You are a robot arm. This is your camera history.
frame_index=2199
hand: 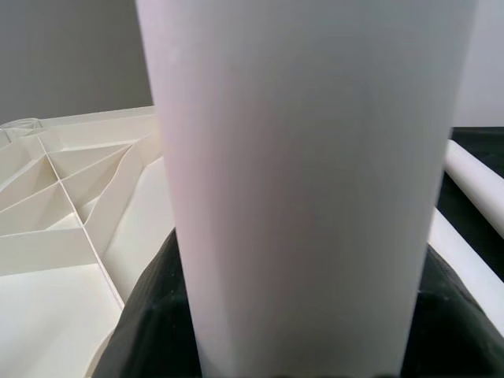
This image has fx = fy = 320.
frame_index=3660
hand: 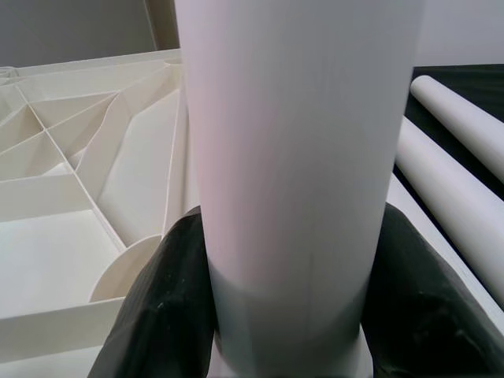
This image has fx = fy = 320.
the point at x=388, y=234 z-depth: 2.4 inches
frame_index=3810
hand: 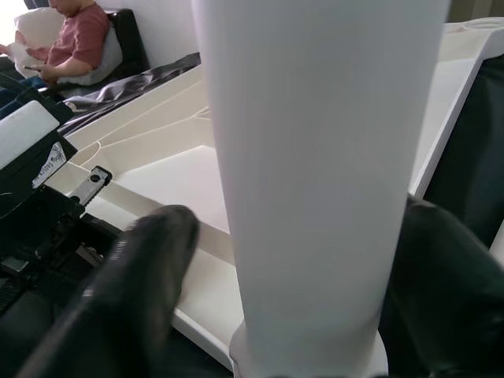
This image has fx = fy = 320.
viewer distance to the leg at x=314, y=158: 2.2 inches
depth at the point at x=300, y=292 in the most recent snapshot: 2.7 inches
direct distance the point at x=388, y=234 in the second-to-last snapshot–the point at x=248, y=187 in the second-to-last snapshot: 1.2 inches
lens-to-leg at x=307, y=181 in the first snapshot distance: 2.0 inches
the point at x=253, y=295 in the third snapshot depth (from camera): 2.9 inches
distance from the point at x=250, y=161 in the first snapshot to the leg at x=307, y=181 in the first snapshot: 0.4 inches
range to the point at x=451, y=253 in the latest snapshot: 2.5 inches
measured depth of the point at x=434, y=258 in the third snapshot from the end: 2.6 inches
